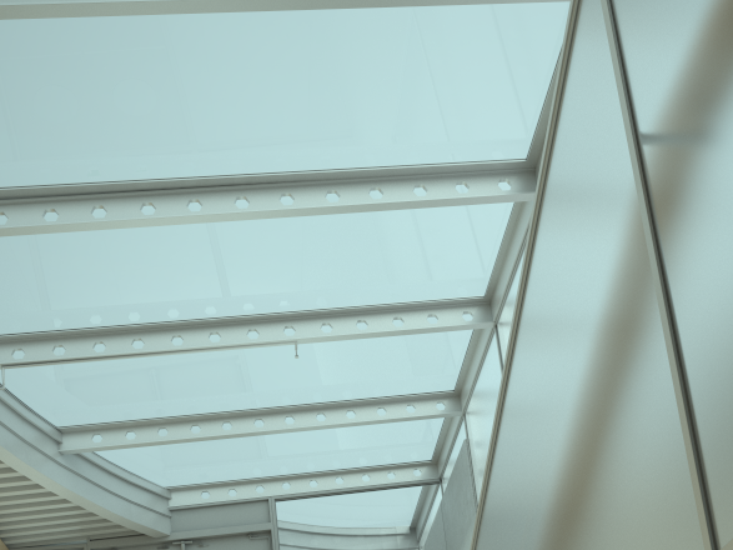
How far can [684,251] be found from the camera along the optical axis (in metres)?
1.41

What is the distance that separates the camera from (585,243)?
182cm

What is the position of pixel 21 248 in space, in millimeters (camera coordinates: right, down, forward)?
(-2330, -128, 8003)

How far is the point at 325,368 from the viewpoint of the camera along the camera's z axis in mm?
10085

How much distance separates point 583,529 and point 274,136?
585 centimetres

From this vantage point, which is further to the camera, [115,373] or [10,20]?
[115,373]

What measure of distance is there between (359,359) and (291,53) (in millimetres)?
3675

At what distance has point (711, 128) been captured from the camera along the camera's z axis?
135 cm

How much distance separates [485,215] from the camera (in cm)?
847

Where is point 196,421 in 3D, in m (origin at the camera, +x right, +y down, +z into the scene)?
(-1.64, 1.35, 10.55)

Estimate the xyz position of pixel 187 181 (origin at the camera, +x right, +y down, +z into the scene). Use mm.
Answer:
(-1140, -542, 7659)

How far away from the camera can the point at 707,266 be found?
133 centimetres

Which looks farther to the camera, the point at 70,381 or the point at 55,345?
the point at 70,381

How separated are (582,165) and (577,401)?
0.37 meters

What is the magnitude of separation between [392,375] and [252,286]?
2.10m

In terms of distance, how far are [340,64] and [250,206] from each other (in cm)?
117

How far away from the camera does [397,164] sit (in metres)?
7.85

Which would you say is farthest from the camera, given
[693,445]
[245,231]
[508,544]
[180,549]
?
[180,549]

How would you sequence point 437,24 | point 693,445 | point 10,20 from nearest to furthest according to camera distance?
point 693,445, point 10,20, point 437,24

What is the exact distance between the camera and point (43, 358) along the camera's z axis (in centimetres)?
887

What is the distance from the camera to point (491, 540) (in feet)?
8.29

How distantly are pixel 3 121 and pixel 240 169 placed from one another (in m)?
1.42
